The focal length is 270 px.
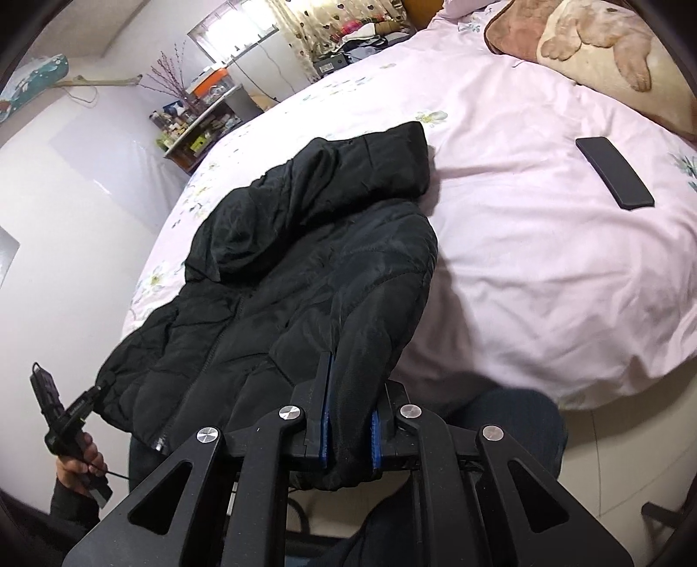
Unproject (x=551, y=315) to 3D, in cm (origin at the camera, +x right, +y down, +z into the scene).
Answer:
(18.5, 2.1, 18.8)

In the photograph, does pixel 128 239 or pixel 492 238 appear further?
pixel 128 239

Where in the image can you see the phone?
(614, 172)

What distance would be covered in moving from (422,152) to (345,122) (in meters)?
0.384

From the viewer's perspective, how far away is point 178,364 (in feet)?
0.879

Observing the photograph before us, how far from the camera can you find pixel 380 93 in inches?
23.44

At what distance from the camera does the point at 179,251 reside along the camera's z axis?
0.657 m

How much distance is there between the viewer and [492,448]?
0.189ft

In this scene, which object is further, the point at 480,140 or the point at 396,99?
the point at 396,99

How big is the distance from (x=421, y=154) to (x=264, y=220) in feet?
0.754

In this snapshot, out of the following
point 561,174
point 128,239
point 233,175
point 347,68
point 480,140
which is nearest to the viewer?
point 561,174

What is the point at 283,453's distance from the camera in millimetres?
63

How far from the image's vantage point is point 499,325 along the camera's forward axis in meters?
0.212

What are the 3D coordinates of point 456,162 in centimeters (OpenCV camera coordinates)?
(16.2, -19.1, 33.8)

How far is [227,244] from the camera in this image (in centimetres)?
33.1

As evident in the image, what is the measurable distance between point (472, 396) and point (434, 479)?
181mm

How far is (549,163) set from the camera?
0.259m

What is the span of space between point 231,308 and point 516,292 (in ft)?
1.094
